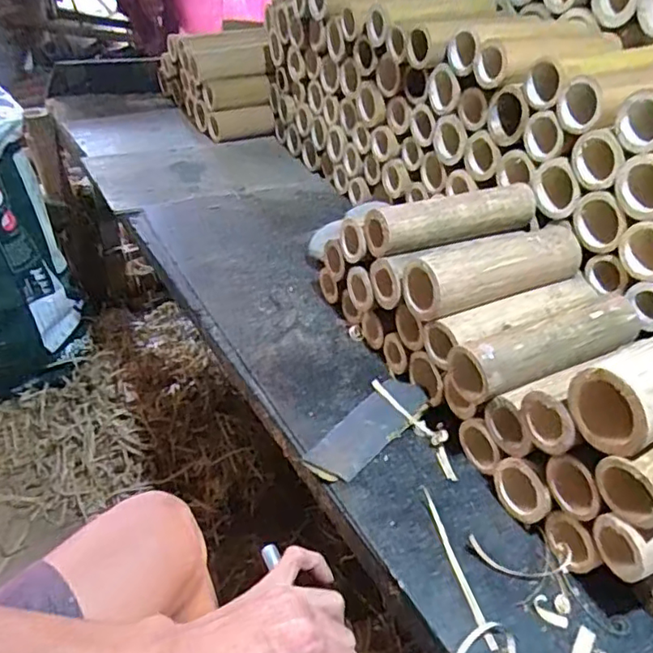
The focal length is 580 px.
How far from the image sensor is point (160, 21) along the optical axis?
2.333 meters

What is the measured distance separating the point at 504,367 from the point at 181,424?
2.425 ft

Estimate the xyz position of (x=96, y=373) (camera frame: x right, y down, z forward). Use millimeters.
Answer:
(-446, 92, 1129)

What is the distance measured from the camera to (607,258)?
0.565 m

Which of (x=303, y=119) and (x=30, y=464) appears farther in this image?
(x=30, y=464)

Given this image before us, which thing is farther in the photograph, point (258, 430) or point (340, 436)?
point (258, 430)

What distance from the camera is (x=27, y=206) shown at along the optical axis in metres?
1.151

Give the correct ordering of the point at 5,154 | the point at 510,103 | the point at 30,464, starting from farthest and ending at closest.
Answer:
the point at 30,464 → the point at 5,154 → the point at 510,103

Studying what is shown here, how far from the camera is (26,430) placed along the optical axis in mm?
1190

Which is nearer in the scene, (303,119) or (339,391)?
(339,391)

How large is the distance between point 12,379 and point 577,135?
117.3 cm

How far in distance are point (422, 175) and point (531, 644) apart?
566mm

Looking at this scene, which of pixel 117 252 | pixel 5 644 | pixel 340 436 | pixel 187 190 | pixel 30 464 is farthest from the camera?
pixel 117 252

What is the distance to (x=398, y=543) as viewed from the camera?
45.4cm

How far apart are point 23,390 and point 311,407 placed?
944mm

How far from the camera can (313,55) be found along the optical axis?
90.9 cm

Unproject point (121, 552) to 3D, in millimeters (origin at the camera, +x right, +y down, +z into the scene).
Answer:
(-183, 203, 522)

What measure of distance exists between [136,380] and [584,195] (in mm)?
816

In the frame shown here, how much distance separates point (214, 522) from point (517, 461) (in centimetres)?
77.1

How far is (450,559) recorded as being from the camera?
443mm

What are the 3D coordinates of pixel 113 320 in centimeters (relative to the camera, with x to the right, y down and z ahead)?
(-46.0, -1.3, 126.2)

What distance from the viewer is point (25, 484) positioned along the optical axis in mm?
1120

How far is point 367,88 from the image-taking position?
2.666 feet
